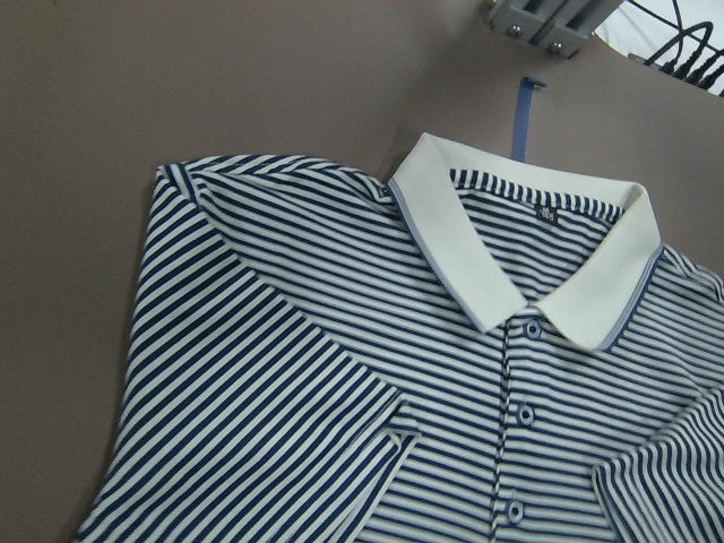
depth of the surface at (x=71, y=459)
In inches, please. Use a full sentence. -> From the lens, the surface at (x=71, y=459) is about 8.8 in away.
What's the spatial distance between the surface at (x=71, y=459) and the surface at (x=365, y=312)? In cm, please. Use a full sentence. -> Measured in 3D, the distance from the surface at (x=71, y=459) to the surface at (x=365, y=312) is 14.9 cm.
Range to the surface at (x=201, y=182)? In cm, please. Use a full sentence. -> Looking through the camera, the surface at (x=201, y=182) is about 26.7 cm away.
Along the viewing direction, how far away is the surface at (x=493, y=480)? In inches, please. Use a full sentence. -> The distance from the camera to the surface at (x=493, y=480) is 10.6 in.
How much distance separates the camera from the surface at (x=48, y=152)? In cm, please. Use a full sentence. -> The surface at (x=48, y=152) has a depth from the camera of 25.5 cm.
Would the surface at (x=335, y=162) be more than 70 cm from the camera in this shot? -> No
